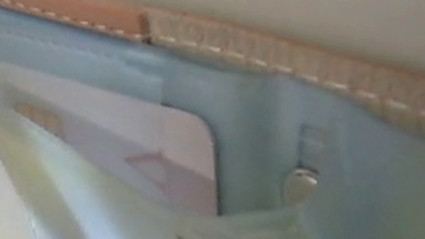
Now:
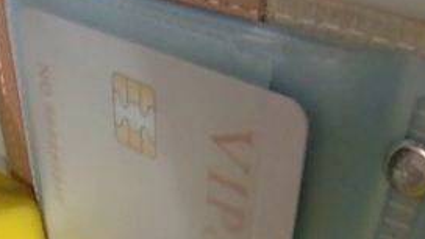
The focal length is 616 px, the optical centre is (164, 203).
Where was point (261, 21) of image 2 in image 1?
[147, 44]
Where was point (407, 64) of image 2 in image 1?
[283, 88]
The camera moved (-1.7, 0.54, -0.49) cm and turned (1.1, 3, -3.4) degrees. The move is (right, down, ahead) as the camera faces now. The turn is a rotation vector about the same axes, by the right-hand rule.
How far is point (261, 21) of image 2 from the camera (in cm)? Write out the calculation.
In image 1: (147, 44)
Lens distortion: small
Corrected for the turn = (147, 44) rotated by (-1.1, -3, 3.4) degrees = (124, 55)
Disparity in x = 124 - 261 = -137 px
Pixels from centre = 124 - 164 = -40 px
Depth = (focal length · move right - pixels from centre · move ahead) / disparity = (616 · (-1.7) - (-40) · (-0.49)) / (-137) = (-1047.2 - 19.6) / (-137) = -1066.8 / (-137) = 7.8 cm
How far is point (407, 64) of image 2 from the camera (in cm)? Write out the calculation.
In image 1: (283, 88)
Lens distortion: small
Corrected for the turn = (283, 88) rotated by (-1.1, -3, 3.4) degrees = (256, 107)
Disparity in x = 256 - 407 = -151 px
Pixels from centre = 256 - 164 = 92 px
Depth = (focal length · move right - pixels from centre · move ahead) / disparity = (616 · (-1.7) - 92 · (-0.49)) / (-151) = (-1047.2 - (-45.08)) / (-151) = -1002.12 / (-151) = 6.6 cm
